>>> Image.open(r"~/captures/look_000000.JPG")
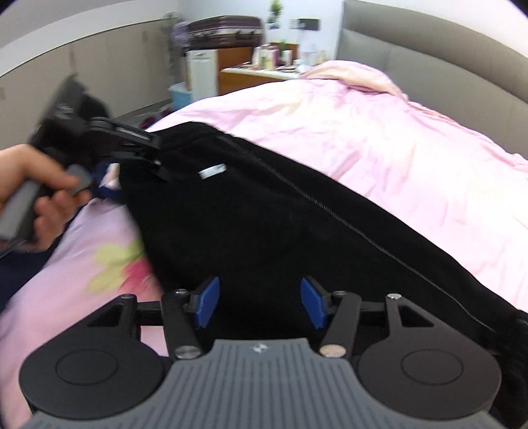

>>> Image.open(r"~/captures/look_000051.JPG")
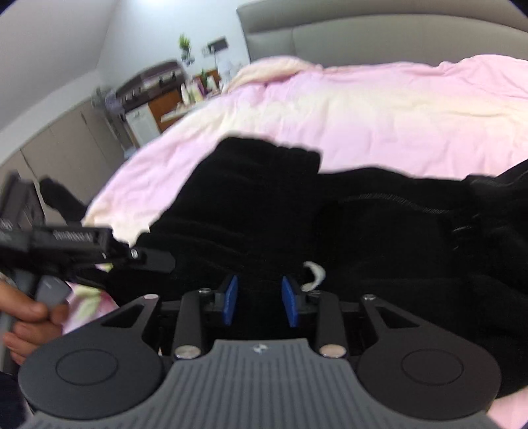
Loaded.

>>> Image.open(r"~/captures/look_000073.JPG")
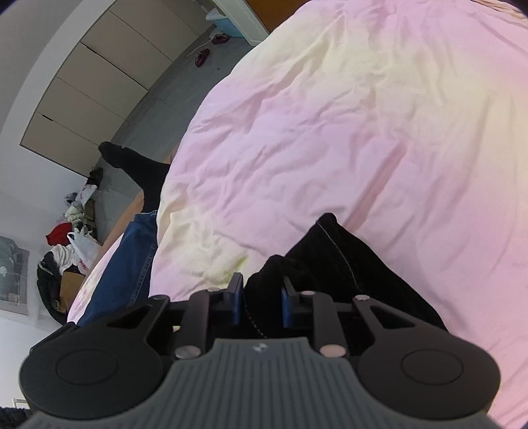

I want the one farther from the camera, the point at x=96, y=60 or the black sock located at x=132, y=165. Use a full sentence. Measured from the camera, the farther of the point at x=96, y=60 and the black sock located at x=132, y=165 is the point at x=96, y=60.
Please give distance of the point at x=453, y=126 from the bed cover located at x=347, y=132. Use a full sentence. From the point at x=453, y=126 to the bed cover located at x=347, y=132 it is 16.1 cm.
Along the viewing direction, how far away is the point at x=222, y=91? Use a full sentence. Seen from the camera, the point at x=222, y=91 lies at a depth of 46.1 cm.
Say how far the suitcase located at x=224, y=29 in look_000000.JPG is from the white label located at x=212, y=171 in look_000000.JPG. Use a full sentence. The 3D distance between the suitcase located at x=224, y=29 in look_000000.JPG and the white label located at x=212, y=171 in look_000000.JPG comes to 155.4 cm.
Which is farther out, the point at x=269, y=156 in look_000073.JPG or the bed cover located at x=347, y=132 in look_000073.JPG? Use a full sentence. Of the point at x=269, y=156 in look_000073.JPG and the bed cover located at x=347, y=132 in look_000073.JPG, the one farther from the camera is the point at x=269, y=156 in look_000073.JPG.
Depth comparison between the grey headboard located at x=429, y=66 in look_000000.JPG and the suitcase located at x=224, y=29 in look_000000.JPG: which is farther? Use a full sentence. Looking at the grey headboard located at x=429, y=66 in look_000000.JPG and the suitcase located at x=224, y=29 in look_000000.JPG, the one further back is the suitcase.
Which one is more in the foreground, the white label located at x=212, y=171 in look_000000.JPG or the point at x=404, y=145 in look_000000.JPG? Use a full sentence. Between the white label located at x=212, y=171 in look_000000.JPG and the point at x=404, y=145 in look_000000.JPG, the one closer to the camera is the white label located at x=212, y=171 in look_000000.JPG.
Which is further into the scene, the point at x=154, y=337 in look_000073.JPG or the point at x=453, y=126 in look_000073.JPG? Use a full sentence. Of the point at x=154, y=337 in look_000073.JPG and the point at x=453, y=126 in look_000073.JPG, the camera is farther from the point at x=453, y=126 in look_000073.JPG.
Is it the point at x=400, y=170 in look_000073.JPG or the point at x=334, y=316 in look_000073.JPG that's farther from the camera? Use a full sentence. Of the point at x=400, y=170 in look_000073.JPG and the point at x=334, y=316 in look_000073.JPG, the camera is farther from the point at x=400, y=170 in look_000073.JPG.
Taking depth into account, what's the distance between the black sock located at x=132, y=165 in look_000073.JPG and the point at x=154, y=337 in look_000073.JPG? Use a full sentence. The straight-line distance between the black sock located at x=132, y=165 in look_000073.JPG and the point at x=154, y=337 in look_000073.JPG is 50.5 cm.
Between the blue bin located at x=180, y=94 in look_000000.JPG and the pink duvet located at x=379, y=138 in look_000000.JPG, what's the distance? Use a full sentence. Going straight from the blue bin located at x=180, y=94 in look_000000.JPG to the pink duvet located at x=379, y=138 in look_000000.JPG covers 202.6 cm.
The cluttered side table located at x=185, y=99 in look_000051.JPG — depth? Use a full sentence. The scene depth at the cluttered side table located at x=185, y=99 in look_000051.JPG is 144.7 cm.
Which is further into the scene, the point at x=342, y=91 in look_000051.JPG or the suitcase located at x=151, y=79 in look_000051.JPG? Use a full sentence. Of the point at x=342, y=91 in look_000051.JPG and the suitcase located at x=151, y=79 in look_000051.JPG, the more distant from the viewpoint is the suitcase located at x=151, y=79 in look_000051.JPG.
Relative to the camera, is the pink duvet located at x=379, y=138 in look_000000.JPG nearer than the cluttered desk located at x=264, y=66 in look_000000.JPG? yep
